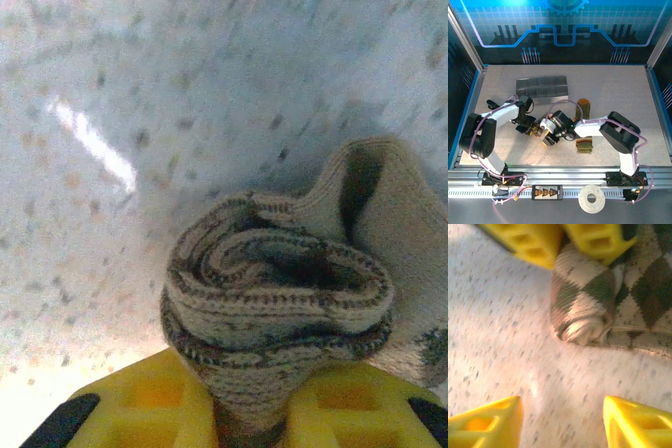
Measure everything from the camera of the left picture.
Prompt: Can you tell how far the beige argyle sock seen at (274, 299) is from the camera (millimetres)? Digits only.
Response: 57

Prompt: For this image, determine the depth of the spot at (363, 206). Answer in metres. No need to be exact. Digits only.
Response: 0.07

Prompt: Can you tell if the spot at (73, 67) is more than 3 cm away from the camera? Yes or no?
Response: Yes.

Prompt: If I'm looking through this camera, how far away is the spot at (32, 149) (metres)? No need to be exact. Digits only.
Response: 0.07

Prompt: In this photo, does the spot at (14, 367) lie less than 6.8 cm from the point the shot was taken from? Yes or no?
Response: No.

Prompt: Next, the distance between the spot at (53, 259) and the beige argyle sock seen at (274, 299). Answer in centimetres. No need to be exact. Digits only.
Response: 6

